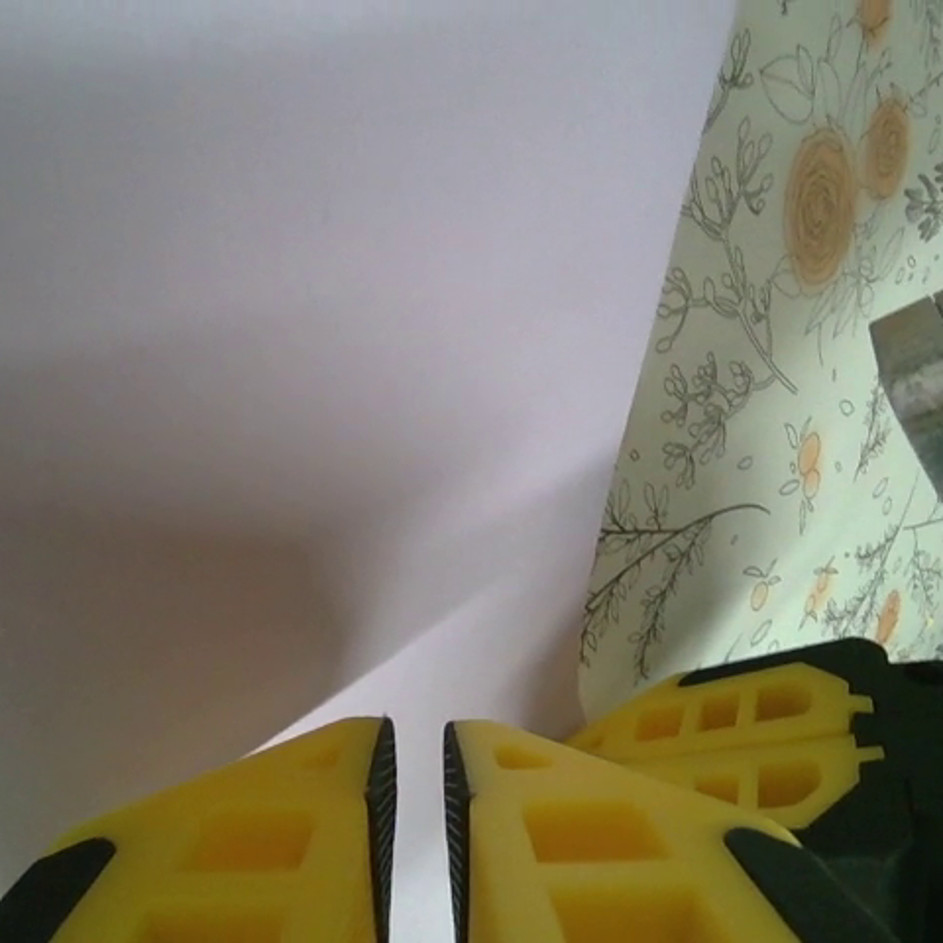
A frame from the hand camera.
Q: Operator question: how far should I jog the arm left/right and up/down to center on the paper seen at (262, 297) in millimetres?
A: Left: 21 mm and up: 48 mm.
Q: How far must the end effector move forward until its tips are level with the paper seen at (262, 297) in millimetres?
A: About 33 mm.
